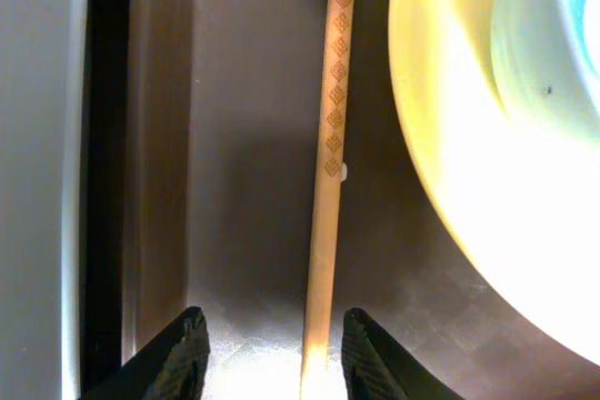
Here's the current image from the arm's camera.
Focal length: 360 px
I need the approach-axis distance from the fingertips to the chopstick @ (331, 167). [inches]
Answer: 1.2 inches
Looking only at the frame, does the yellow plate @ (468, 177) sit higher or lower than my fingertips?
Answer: higher
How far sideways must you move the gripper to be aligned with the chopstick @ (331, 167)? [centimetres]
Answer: 1.9 centimetres right
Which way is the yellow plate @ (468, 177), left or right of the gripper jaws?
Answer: right
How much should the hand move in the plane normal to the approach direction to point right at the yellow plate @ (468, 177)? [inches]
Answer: 2.2 inches right, then 1.4 inches up
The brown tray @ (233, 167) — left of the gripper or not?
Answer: yes
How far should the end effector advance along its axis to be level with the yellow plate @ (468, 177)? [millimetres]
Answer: 20 millimetres
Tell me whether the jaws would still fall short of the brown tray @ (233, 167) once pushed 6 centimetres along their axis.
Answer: no
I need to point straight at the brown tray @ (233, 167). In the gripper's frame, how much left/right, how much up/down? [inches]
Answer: 0.4 inches left, then 1.3 inches up
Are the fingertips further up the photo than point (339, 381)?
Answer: yes
